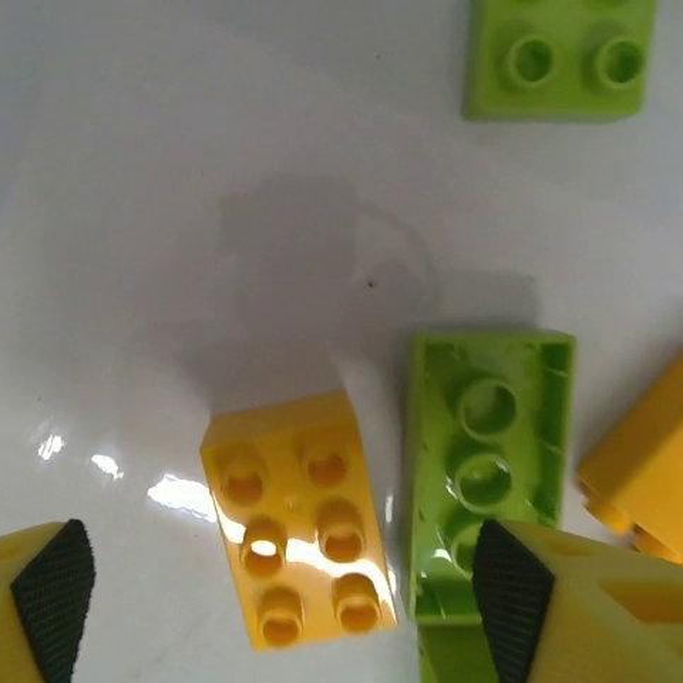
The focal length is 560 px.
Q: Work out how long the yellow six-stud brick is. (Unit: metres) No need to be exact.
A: 0.05 m.
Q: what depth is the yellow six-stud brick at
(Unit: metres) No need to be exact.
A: 0.11 m.
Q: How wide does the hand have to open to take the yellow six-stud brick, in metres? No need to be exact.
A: 0.03 m.
